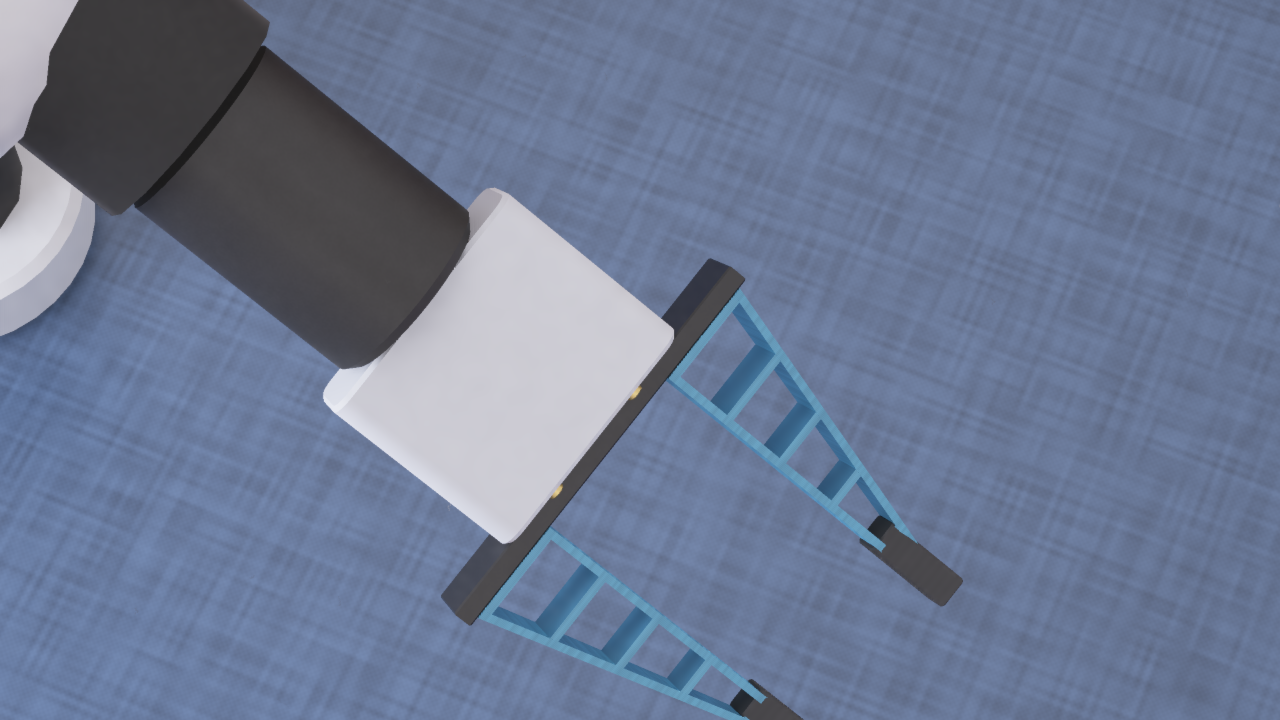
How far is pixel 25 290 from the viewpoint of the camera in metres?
1.23

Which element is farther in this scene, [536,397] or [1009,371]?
[1009,371]

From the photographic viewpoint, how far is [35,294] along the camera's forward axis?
1242 mm

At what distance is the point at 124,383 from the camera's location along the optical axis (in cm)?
124.7

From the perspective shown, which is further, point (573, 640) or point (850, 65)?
point (850, 65)

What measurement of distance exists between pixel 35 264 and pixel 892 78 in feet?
1.15

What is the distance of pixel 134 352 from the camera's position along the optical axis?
4.110 feet

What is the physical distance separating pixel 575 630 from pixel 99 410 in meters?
0.21

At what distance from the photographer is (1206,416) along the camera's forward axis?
1238 millimetres

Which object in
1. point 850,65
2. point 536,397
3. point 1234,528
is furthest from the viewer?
point 850,65

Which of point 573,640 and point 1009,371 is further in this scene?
point 1009,371

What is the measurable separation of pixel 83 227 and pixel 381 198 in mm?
447

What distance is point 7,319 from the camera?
4.079ft

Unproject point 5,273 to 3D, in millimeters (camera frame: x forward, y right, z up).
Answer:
(1229, -243, 33)

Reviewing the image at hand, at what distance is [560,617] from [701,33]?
483mm

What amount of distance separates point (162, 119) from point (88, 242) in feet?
1.53

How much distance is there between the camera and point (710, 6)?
1.32 m

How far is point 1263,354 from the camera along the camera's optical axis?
1.25 m

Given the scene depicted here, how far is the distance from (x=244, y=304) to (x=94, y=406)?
7.1 centimetres

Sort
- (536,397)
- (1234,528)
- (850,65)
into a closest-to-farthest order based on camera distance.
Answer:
1. (536,397)
2. (1234,528)
3. (850,65)

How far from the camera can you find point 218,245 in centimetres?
83.2

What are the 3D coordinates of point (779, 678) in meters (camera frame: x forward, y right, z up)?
(1.192, 0.052, -0.118)

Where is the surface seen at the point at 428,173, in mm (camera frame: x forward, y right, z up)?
(1287, -85, 75)
